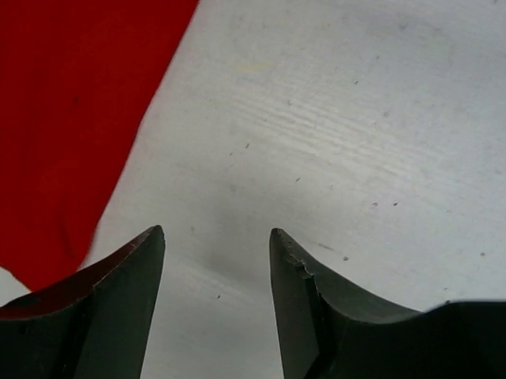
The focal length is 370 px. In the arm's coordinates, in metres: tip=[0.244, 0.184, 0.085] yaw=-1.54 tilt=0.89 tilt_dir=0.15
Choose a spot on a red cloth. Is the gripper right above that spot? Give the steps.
Red cloth: at (51, 54)
Where the gripper would land: (237, 224)
Error right in the picture: about -0.113 m
Error up in the picture: about 0.103 m
Picture right, in the arm's axes = (cos(yaw), sin(yaw)) = (cos(-1.54), sin(-1.54)) = (0.031, -1.000)
Picture up, in the arm's axes = (-sin(yaw), cos(yaw)) = (1.000, 0.031)
Move = error right * picture right + error up * picture up = -0.113 * (0.031, -1.000) + 0.103 * (1.000, 0.031) = (0.099, 0.116) m
Goal = tip + move = (0.244, 0.184) + (0.099, 0.116) = (0.343, 0.300) m
Length of the move = sqrt(0.099^2 + 0.116^2) = 0.153 m
Lined up (within 0.02 m)? 0.153 >= 0.02, so no
